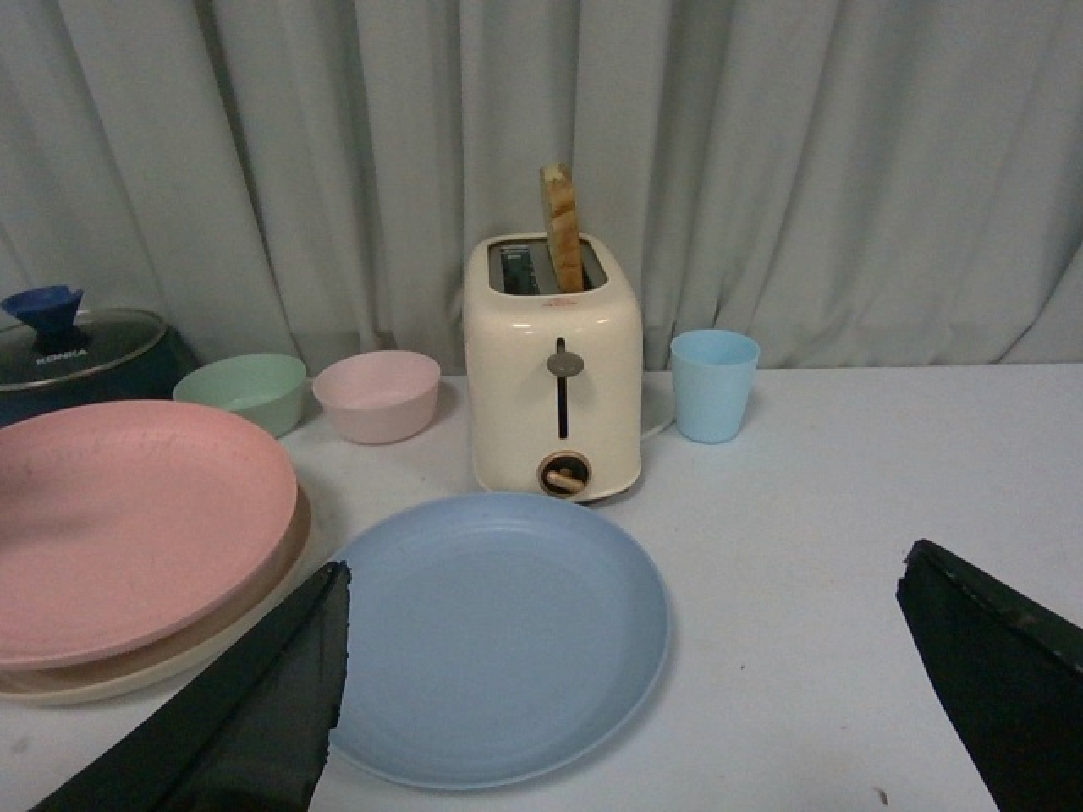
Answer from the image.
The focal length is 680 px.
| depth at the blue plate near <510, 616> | 17 in |
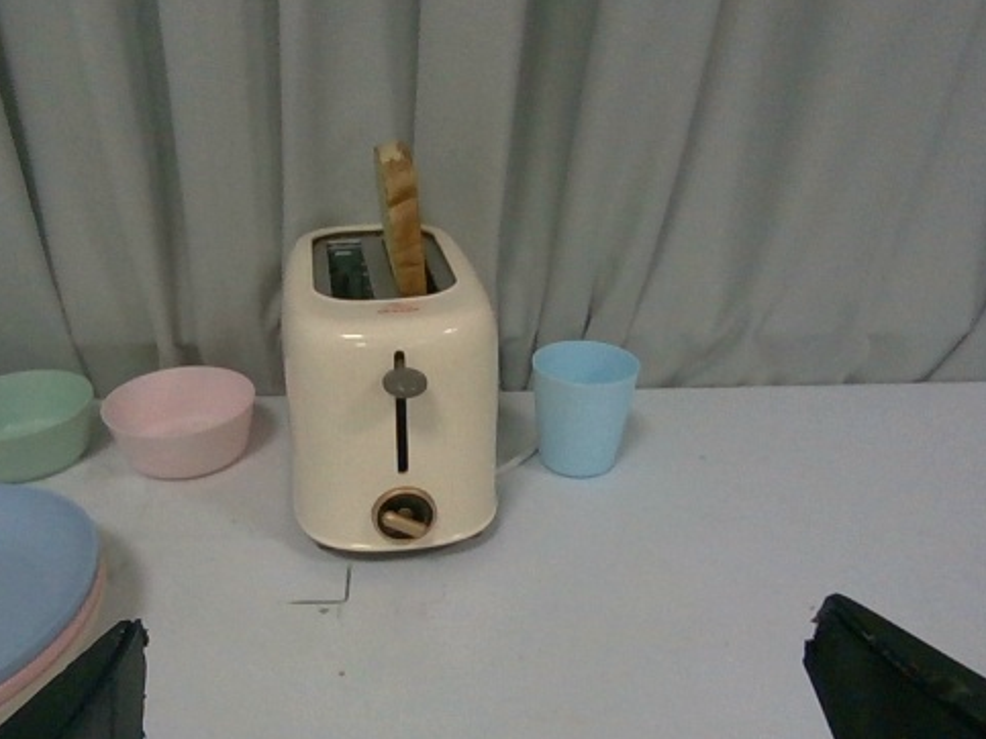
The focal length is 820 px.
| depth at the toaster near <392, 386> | 17 in |
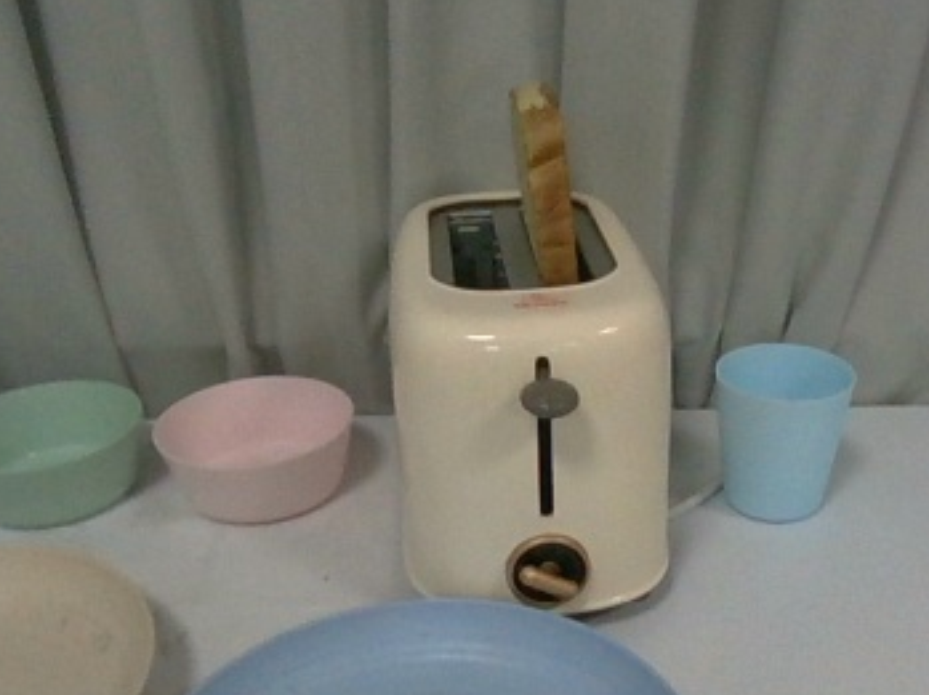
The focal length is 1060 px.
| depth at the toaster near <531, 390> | 18 in |
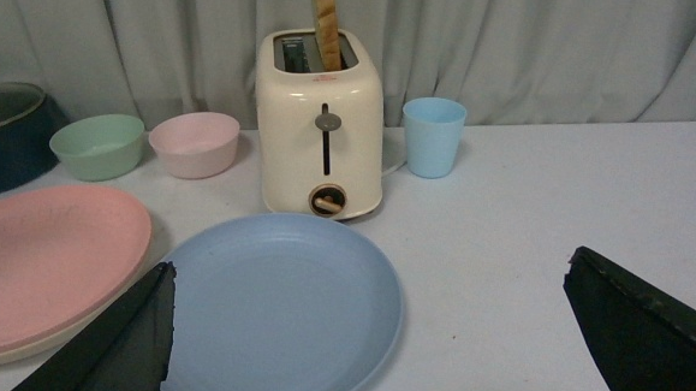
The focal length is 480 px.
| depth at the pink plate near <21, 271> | 19 in |
